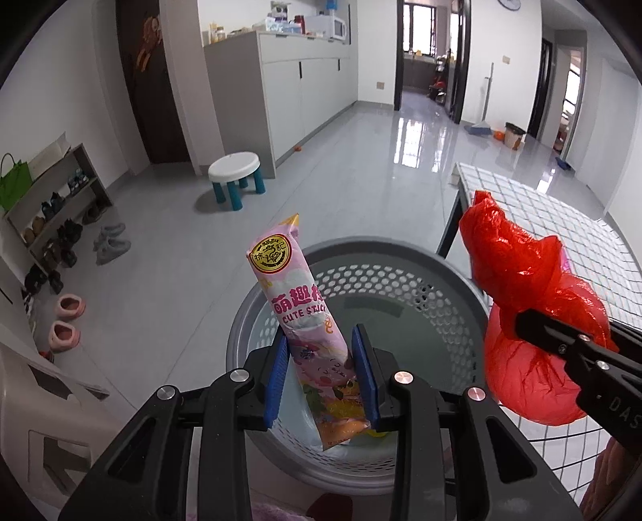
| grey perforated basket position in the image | [401, 289] |
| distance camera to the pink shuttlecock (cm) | not in this picture |
